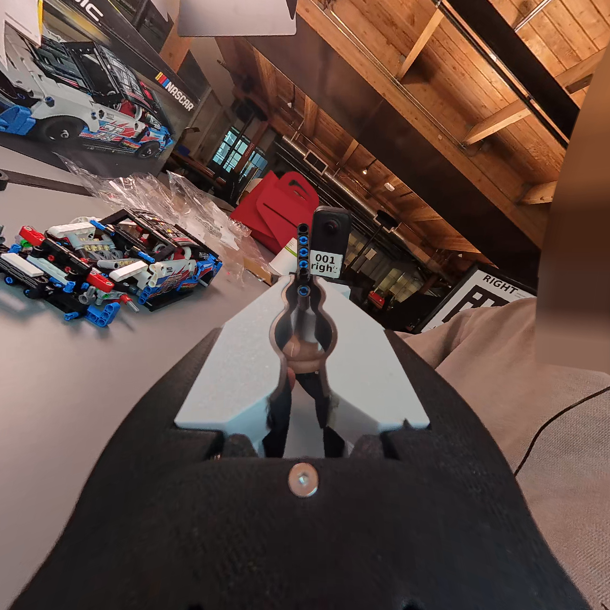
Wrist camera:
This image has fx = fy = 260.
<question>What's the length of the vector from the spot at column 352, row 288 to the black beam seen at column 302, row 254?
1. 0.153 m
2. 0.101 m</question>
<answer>2. 0.101 m</answer>
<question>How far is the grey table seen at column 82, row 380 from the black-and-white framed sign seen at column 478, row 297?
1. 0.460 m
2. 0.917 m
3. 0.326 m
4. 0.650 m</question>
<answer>2. 0.917 m</answer>
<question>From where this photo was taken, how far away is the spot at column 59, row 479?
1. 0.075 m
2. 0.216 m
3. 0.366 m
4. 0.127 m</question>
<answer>4. 0.127 m</answer>
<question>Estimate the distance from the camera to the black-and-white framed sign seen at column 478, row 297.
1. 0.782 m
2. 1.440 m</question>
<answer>1. 0.782 m</answer>
